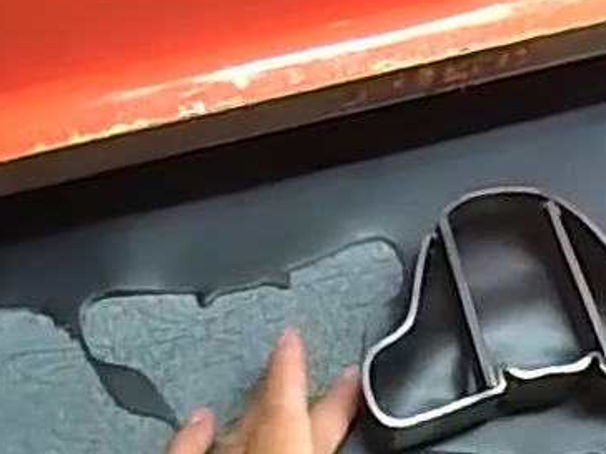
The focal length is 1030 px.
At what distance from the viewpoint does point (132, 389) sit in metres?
0.422

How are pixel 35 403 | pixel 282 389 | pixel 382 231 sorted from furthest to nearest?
pixel 382 231, pixel 35 403, pixel 282 389

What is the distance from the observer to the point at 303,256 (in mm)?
454

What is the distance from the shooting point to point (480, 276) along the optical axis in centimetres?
43.7

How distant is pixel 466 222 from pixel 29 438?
0.204 m

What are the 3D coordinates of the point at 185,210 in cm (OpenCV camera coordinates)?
(-5.4, -0.8, 46.9)

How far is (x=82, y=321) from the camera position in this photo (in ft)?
1.435

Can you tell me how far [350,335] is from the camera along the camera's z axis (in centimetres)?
43.5

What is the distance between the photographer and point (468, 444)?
0.413m

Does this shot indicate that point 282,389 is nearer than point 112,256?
Yes

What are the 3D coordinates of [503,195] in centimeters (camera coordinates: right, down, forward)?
(8.6, -1.4, 44.3)

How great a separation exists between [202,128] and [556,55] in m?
0.157

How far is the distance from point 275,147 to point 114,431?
14.8 centimetres

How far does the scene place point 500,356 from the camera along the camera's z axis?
418mm

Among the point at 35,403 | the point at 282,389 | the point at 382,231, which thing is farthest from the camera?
the point at 382,231

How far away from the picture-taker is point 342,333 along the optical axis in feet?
1.428

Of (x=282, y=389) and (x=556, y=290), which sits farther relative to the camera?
(x=556, y=290)

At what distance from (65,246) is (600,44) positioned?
250 millimetres

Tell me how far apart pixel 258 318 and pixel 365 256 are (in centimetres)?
5.5

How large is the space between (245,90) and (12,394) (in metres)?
0.157

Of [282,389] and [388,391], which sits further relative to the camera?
[388,391]

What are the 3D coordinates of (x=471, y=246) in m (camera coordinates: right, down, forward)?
(0.072, 0.009, 0.442)

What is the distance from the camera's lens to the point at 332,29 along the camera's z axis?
0.426 meters
